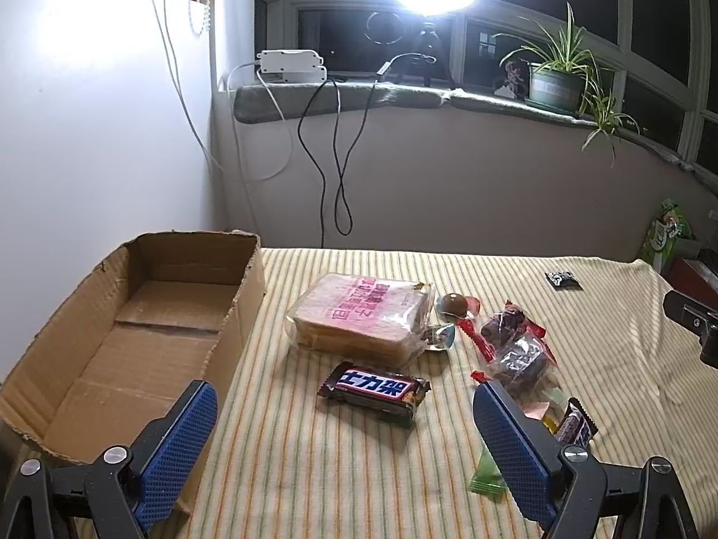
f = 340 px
gripper opening for the small dark wrapper at (393, 394): 2.9 cm
camera-to-small dark wrapper at (393, 394) distance: 23.0 cm
foreground pick, the cardboard box at (164, 313) vs the striped cloth: the striped cloth
